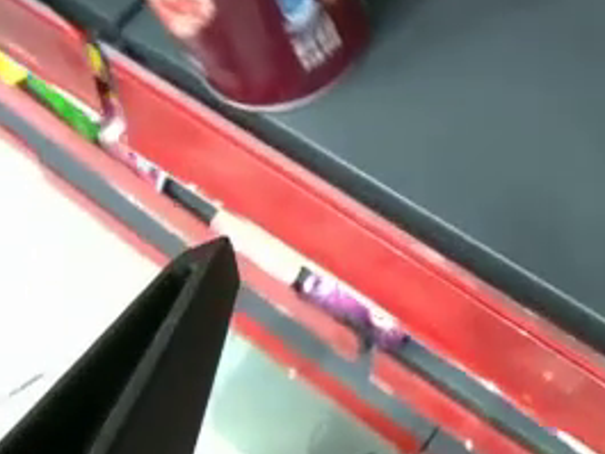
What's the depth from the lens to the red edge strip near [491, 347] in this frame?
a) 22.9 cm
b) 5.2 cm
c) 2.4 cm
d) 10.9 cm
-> a
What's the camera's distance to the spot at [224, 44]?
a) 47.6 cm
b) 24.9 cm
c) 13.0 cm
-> b
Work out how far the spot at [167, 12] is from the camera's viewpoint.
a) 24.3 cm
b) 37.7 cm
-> a
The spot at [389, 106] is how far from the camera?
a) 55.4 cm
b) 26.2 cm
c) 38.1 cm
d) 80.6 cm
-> b
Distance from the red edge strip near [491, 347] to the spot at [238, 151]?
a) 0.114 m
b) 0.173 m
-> a
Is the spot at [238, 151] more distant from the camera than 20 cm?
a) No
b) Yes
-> b
